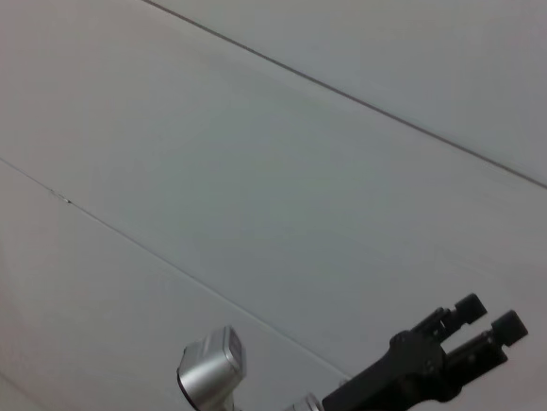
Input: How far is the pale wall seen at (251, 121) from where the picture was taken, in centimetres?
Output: around 62.4 centimetres
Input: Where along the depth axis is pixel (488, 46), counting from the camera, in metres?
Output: around 0.457 metres
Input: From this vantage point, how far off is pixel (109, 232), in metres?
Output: around 0.857 metres
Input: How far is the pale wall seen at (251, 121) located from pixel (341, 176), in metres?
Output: around 0.117 metres
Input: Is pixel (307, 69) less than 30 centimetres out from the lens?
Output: no
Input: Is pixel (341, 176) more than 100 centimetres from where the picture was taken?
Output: no
